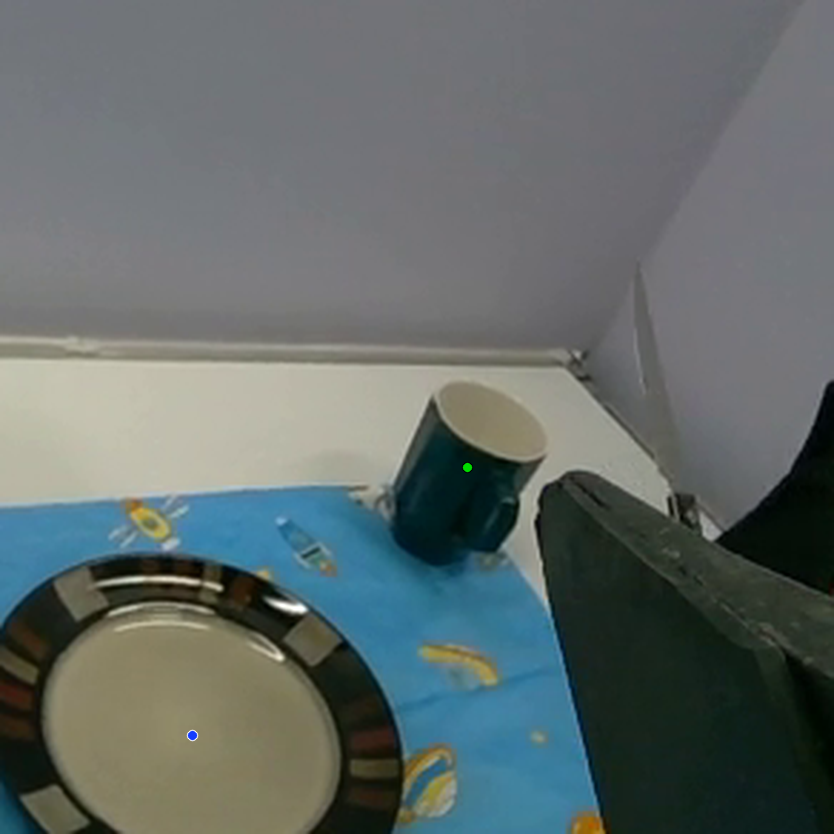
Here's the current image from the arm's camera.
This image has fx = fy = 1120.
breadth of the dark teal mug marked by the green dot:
3.1 inches
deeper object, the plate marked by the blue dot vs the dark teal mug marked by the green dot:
The dark teal mug
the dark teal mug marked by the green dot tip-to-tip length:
4.9 inches
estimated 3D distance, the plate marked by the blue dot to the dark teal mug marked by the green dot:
9.9 inches
